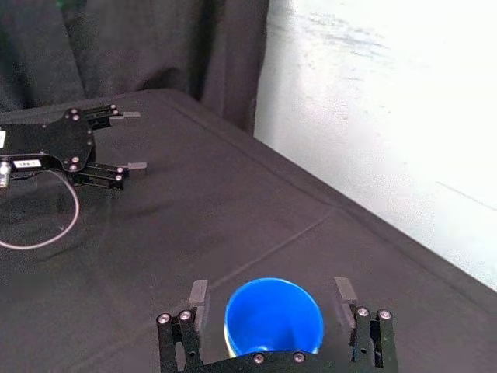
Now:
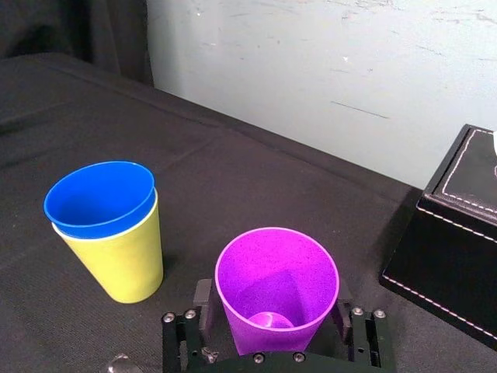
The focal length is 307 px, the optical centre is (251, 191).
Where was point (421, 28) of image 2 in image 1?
out of view
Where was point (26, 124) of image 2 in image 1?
[154, 168]
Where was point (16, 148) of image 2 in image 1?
[147, 194]
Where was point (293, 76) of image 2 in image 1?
[397, 147]
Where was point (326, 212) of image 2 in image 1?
[452, 340]
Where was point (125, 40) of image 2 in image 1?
[235, 84]
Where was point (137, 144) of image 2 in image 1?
[252, 210]
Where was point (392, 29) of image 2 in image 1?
out of view
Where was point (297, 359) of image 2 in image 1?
on the gripper
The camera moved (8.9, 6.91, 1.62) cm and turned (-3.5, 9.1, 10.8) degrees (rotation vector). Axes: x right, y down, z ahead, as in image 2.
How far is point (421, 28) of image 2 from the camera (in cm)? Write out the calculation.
Same point in image 1: out of view, so can't triangulate
Depth: about 47.5 cm
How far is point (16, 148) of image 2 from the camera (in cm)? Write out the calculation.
Same point in image 1: (147, 194)
Lens distortion: small
Corrected for the turn = (147, 194) rotated by (3.5, -9.1, -10.8) degrees = (90, 200)
Shift in x = 90 - 16 = 74 px
Pixels from centre = 90 - 251 = -161 px
Depth = (focal length * move right - pixels from centre * move ahead) / shift = (307 * 8.9 - (-161) * 1.62) / 74 = (2732.3 - (-260.82)) / 74 = 2993.12 / 74 = 40.4 cm
